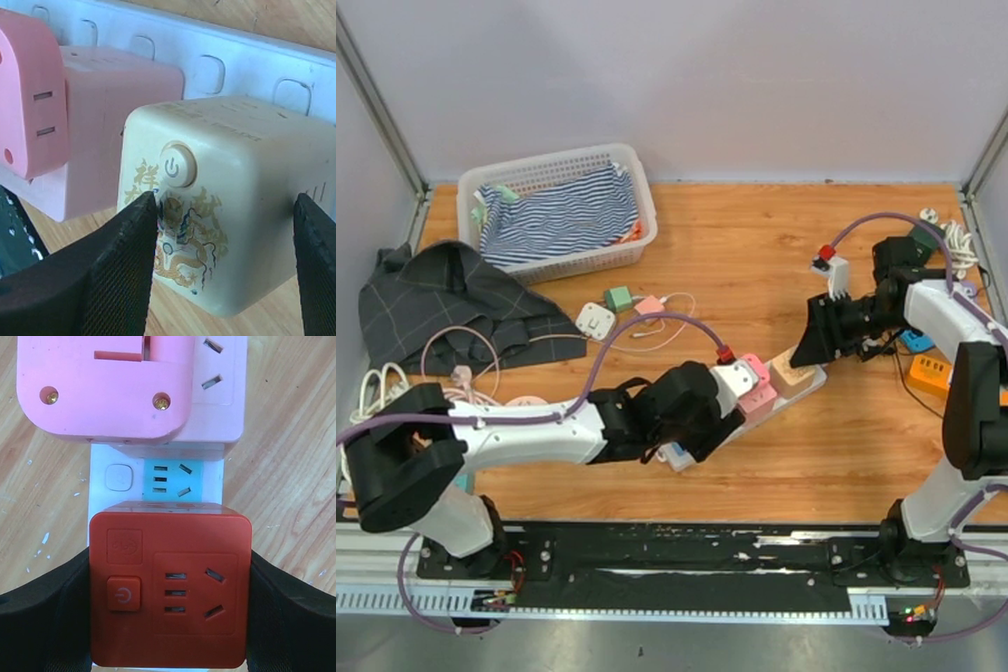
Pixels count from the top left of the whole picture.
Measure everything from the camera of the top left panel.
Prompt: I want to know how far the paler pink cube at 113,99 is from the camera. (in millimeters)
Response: 187

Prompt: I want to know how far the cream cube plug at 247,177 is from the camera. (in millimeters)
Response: 127

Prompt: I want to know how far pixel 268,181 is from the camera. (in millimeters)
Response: 129

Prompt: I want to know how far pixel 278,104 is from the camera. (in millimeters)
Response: 181

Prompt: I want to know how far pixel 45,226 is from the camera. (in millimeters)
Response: 381

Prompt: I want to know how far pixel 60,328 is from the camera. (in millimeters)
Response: 73

